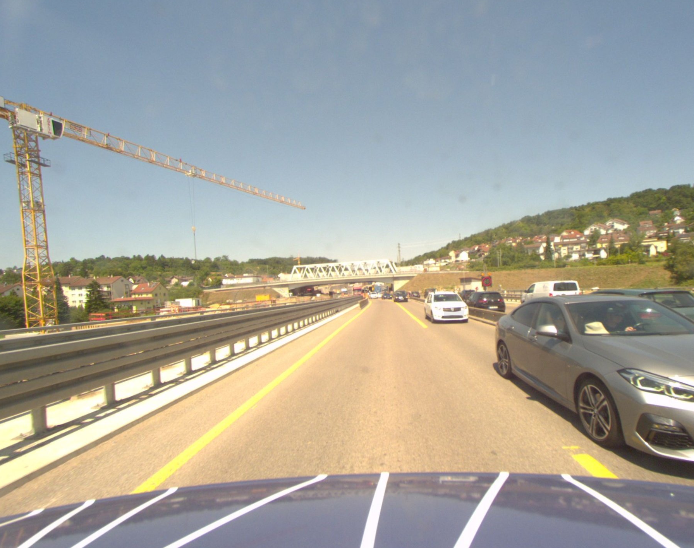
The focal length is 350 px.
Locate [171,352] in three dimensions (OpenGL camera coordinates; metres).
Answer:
(-2.90, -1.35, -6.25)

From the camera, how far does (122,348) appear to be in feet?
17.1

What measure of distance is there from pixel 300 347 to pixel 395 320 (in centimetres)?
951

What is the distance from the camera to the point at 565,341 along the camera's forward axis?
4.29 meters

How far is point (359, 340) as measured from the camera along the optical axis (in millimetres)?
12242

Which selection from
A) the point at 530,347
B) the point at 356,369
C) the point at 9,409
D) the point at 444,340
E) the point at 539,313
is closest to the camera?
the point at 9,409

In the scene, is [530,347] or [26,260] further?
[26,260]

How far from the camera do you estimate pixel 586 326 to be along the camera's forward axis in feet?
18.4

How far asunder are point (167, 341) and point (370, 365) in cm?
407

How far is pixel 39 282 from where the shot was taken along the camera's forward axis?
161 ft

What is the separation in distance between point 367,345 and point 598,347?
25.2 ft

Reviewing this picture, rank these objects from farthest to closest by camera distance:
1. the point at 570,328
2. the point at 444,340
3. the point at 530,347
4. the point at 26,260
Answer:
the point at 26,260, the point at 444,340, the point at 570,328, the point at 530,347

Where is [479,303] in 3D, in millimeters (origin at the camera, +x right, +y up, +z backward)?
(7843, -1734, -19799)

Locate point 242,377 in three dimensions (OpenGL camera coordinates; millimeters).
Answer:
(-2127, -2198, -7535)

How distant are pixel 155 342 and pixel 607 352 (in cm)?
642

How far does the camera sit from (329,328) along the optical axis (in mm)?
16977

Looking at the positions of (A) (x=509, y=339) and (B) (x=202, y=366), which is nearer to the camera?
(A) (x=509, y=339)

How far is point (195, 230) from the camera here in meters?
70.2

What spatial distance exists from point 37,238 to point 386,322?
50190 millimetres

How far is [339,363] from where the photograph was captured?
336 inches

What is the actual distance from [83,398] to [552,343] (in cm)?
589

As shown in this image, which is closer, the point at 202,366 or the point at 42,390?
the point at 42,390

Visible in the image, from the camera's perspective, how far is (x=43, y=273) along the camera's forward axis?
1905 inches
